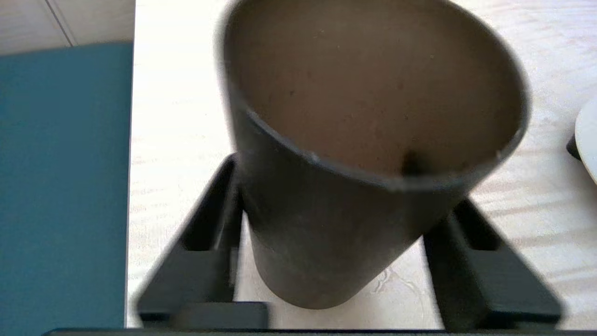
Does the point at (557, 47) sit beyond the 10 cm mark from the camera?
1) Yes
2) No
1) Yes
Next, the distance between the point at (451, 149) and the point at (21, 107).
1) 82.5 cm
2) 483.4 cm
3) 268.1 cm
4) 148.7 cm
1) 82.5 cm
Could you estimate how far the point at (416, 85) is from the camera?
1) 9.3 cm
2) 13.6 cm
2) 13.6 cm
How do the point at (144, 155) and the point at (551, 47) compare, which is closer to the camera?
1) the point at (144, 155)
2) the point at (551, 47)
1) the point at (144, 155)
